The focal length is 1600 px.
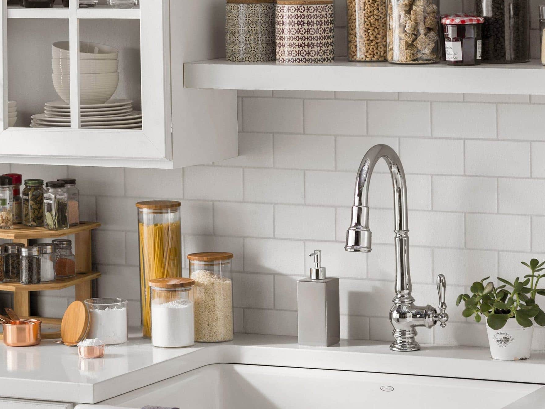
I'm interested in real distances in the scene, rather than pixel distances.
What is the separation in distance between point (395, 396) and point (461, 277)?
337mm

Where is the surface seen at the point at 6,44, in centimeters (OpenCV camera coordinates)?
(-60, -36, 360)

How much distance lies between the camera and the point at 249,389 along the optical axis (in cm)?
376

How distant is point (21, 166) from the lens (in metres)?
4.31

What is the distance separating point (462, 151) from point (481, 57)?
1.55 ft

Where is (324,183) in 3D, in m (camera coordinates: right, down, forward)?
(0.12, -0.05, 3.84)

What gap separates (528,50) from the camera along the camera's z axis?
3.28 meters

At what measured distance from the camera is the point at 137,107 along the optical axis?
138 inches

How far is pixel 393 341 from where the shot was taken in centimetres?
372

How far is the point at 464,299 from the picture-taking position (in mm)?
3518

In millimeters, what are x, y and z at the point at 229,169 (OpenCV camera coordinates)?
(-106, -87, 3988)

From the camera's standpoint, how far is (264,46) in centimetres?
356

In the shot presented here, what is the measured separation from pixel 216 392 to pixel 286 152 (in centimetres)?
61

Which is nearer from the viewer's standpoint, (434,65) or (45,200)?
(434,65)

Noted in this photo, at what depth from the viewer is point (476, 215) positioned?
365 centimetres

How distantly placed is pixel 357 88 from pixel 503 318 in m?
0.59

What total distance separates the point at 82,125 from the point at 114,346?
21.9 inches

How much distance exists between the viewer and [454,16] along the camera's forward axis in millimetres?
3201

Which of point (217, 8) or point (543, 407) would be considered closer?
point (543, 407)

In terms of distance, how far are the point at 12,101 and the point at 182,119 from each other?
410 mm

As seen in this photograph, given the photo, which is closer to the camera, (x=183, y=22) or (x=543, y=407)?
(x=543, y=407)
